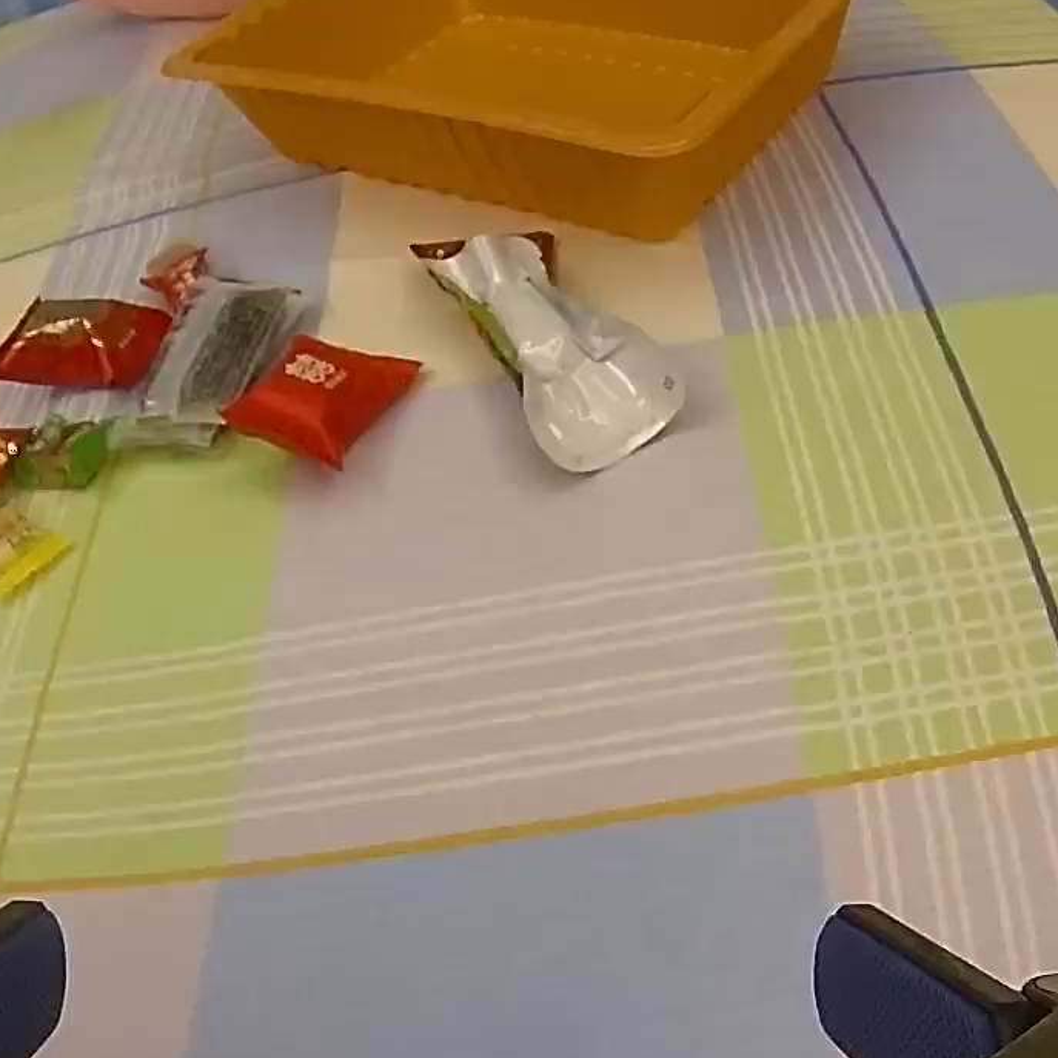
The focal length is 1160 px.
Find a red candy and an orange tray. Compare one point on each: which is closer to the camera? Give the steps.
Red candy: pixel (319, 395), depth ≈ 36.2 cm
Orange tray: pixel (584, 62), depth ≈ 51.6 cm
Depths: 36.2 < 51.6
Closer to the camera: red candy
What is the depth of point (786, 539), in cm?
31.4
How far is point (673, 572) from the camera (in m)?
0.316
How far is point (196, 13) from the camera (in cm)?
67.9
